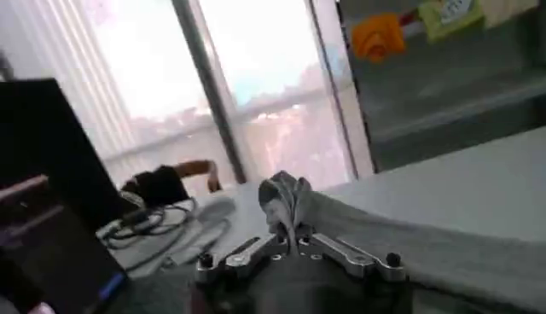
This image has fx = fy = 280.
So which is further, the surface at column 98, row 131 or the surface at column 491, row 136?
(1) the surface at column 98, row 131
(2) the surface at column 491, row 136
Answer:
(1)
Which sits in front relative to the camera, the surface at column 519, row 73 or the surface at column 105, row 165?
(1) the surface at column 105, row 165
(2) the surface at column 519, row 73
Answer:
(2)
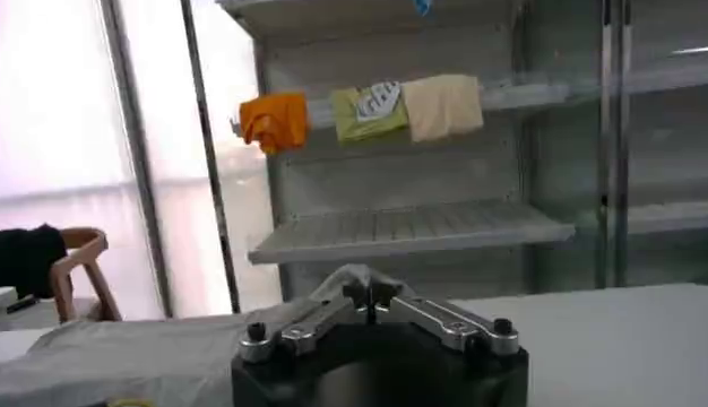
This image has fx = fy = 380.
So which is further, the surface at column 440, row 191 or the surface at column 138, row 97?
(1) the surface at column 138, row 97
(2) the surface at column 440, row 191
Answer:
(1)
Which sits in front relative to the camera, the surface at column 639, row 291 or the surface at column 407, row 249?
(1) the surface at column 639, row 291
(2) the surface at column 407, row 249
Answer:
(1)
